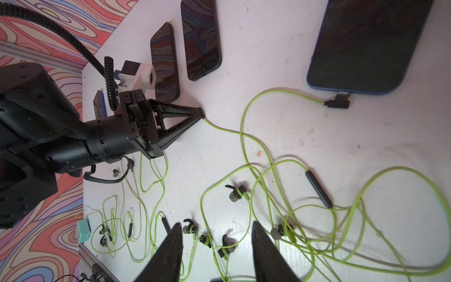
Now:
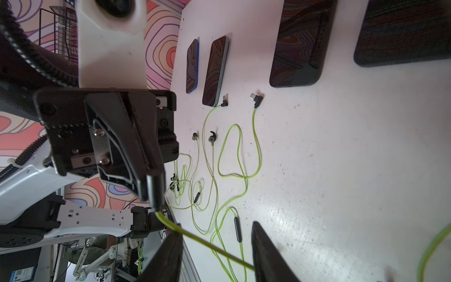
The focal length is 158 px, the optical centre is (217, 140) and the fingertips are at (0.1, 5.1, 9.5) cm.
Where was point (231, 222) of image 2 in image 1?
[161, 225]
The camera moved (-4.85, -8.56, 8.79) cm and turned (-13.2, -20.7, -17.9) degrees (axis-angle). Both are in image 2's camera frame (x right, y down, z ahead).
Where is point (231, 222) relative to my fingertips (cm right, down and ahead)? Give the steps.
Match in image 1: (161, 225)
Lens distortion: small
With the camera's turn undone = (161, 225) rotated by (13.2, 20.7, 17.9) degrees = (207, 169)
Disparity in y = 169 - 222 = -53 px
Pixels from centre = 169 - 140 = 29 px
Depth = (focal length * move down - pixels from centre * move ahead) / disparity = (158 * (-8.56) - 29 * 8.79) / (-53) = (-1352.48 - 254.91) / (-53) = -1607.39 / (-53) = 30.3 cm
Right of the camera ~ 2.6 cm
Down from the camera ~ 14.5 cm
From the fingertips = (right, down, depth) - fingertips = (2.6, 14.5, 30.3) - (0.1, 5.1, 9.5) = (2.5, 9.4, 20.8) cm
Would the fingertips close on that exact spot? no
